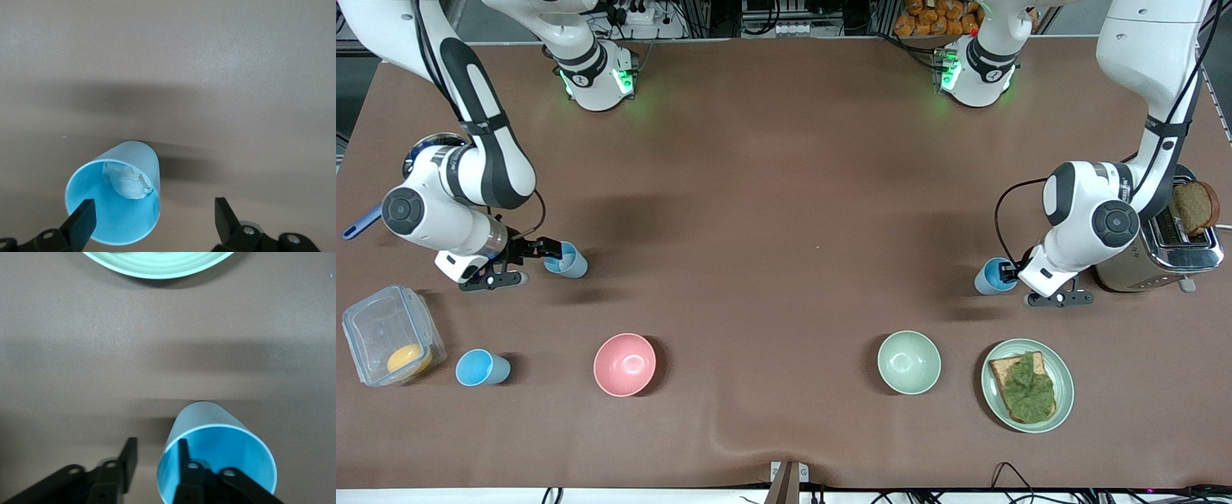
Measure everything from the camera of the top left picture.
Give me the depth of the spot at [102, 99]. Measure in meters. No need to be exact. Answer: about 0.22 m
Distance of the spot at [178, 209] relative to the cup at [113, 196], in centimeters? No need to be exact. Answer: about 8 cm
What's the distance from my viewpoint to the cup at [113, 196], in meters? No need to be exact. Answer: about 0.21 m
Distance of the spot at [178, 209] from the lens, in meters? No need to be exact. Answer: about 0.25 m
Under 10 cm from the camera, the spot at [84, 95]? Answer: no
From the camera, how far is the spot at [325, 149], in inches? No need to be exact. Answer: about 9 in
